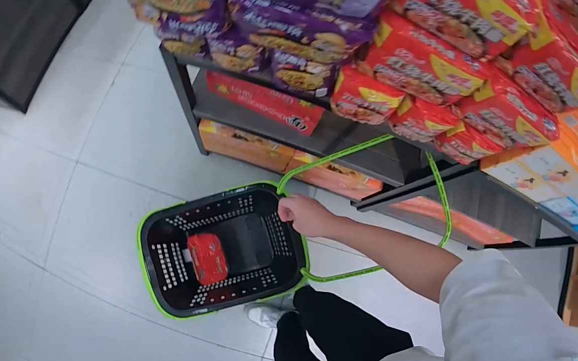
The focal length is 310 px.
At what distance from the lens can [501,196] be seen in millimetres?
954

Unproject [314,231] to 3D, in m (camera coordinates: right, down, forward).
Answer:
(0.046, 0.092, 0.554)

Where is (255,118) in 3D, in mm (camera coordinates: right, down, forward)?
(-104, -195, 948)

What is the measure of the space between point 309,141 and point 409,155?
1.195 feet

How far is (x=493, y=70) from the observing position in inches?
15.55

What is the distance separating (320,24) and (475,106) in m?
0.321

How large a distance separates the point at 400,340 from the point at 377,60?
53.1 cm

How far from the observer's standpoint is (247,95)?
875 millimetres

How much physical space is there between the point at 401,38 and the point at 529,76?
0.770 ft

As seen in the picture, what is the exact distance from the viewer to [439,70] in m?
0.411

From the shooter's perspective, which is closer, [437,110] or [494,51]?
[494,51]

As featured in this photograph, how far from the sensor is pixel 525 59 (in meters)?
0.344

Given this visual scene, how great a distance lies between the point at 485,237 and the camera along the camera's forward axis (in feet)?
4.773

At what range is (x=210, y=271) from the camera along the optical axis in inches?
45.64

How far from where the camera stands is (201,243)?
1166mm

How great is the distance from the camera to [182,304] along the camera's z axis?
3.161 ft

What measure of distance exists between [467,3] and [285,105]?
605 millimetres

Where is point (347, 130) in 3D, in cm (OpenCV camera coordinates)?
(19.4, -16.5, 99.5)

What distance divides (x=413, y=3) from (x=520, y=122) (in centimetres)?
28.4
